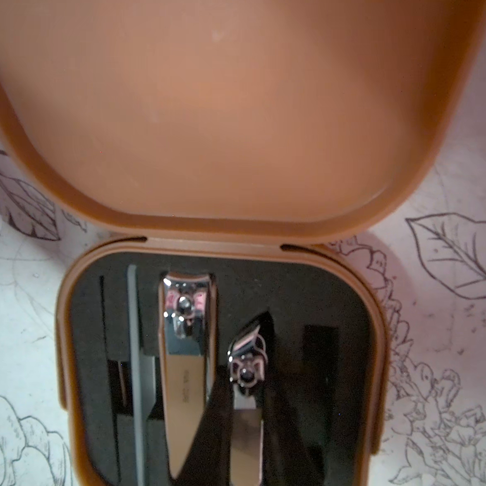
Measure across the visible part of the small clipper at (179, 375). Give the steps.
Real span ≈ 1.8 cm
Edges: (161, 375), (214, 375)
Span in pixels = 214 - 161 = 53 px
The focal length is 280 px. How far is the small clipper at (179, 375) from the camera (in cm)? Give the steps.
Distance from the camera = focal length · real span / span in pixels = 280 · 1.8 / 53 = 9.5 cm
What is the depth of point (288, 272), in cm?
8.7
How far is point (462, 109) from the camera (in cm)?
8.7
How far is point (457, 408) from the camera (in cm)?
10.3
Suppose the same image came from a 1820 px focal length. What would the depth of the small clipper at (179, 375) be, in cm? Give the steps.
Distance from the camera = focal length · real span / span in pixels = 1820 · 1.8 / 53 = 61.8 cm
